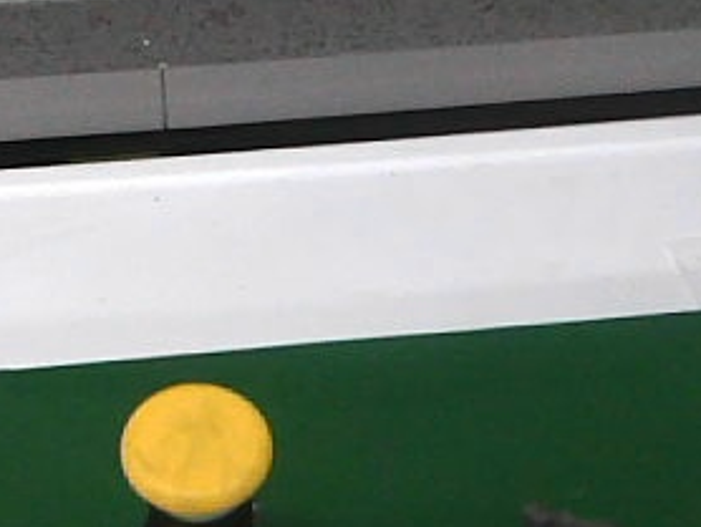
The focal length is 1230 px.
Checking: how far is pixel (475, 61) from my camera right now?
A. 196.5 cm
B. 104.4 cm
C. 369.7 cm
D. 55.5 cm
D

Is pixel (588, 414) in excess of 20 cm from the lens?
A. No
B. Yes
B

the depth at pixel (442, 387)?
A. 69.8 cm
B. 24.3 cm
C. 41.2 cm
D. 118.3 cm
C

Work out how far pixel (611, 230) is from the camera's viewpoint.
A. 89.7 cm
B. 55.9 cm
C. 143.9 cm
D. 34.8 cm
B

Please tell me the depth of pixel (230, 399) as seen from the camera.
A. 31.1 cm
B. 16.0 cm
A

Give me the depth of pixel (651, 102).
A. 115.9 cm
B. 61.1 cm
B

